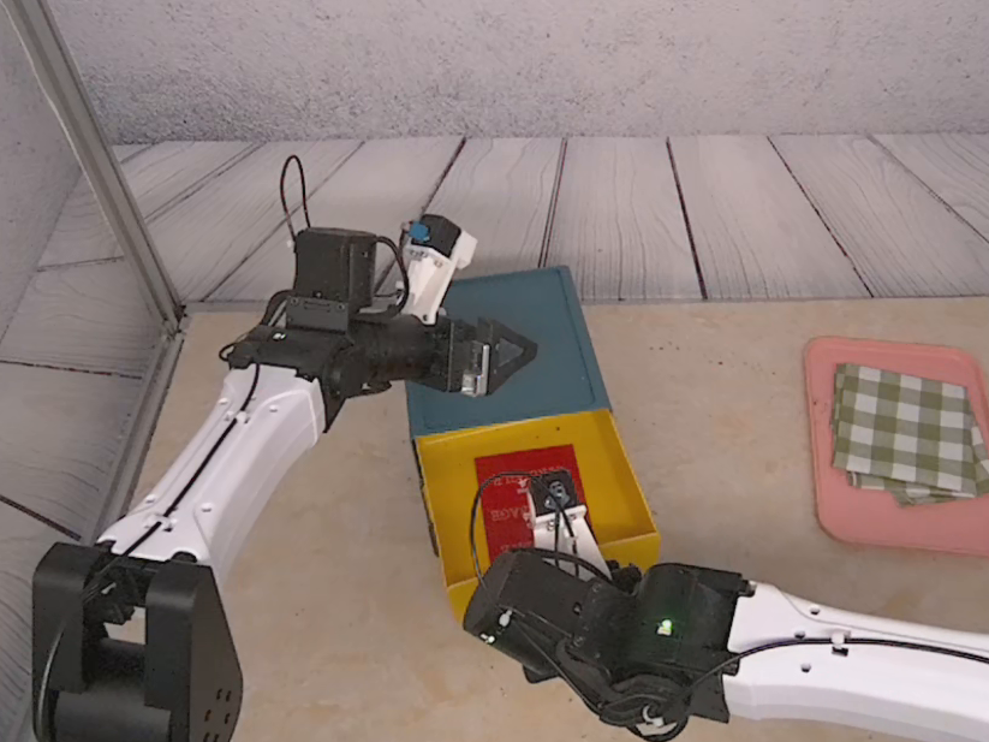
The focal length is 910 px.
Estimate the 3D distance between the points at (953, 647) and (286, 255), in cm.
97.7
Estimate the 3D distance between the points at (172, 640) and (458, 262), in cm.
41.4
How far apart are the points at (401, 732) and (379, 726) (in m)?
0.023
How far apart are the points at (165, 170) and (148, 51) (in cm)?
15.9
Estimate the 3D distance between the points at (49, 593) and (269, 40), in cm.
70.3
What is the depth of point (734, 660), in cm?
48.8
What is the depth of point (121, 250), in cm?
115.7
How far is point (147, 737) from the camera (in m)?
0.476
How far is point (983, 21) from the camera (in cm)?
97.3
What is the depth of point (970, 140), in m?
1.086
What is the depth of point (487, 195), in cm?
114.2
